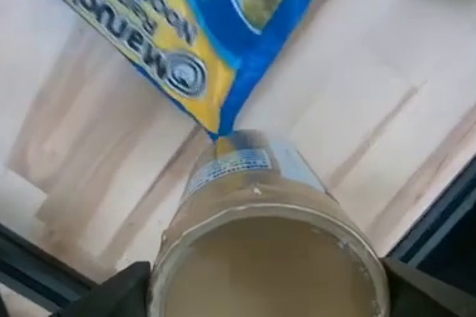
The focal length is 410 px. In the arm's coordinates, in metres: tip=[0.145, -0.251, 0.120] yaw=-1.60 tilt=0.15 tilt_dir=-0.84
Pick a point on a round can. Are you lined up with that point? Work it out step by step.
Round can: pixel (269, 306)
Where the gripper would land: (269, 280)
Offset right in the picture ≈ -0.002 m
Offset up in the picture ≈ -0.003 m
Picture right, in the arm's axes = (cos(yaw), sin(yaw)) = (cos(-1.60), sin(-1.60)) = (-0.029, -1.000)
Picture up, in the arm's axes = (-sin(yaw), cos(yaw)) = (1.000, -0.029)
Move = offset right * picture right + offset up * picture up = -0.002 * (-0.029, -1.000) + (-0.003) * (1.000, -0.029) = (-0.003, 0.002) m
Target = tip + move = (0.145, -0.251) + (-0.003, 0.002) = (0.142, -0.249) m
Distance to move = sqrt((-0.003)^2 + 0.002^2) = 0.004 m
Lined up (within 0.02 m)? 0.004 < 0.02, so yes
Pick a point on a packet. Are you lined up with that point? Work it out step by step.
Packet: pixel (198, 28)
Where the gripper would land: (269, 280)
Offset right in the picture ≈ -0.015 m
Offset up in the picture ≈ 0.078 m
Picture right, in the arm's axes = (cos(yaw), sin(yaw)) = (cos(-1.60), sin(-1.60)) = (-0.029, -1.000)
Picture up, in the arm's axes = (-sin(yaw), cos(yaw)) = (1.000, -0.029)
Move = offset right * picture right + offset up * picture up = -0.015 * (-0.029, -1.000) + 0.078 * (1.000, -0.029) = (0.078, 0.013) m
Target = tip + move = (0.145, -0.251) + (0.078, 0.013) = (0.223, -0.238) m
Distance to move = sqrt(0.078^2 + 0.013^2) = 0.079 m
Lined up (within 0.02 m)? 0.079 >= 0.02, so no
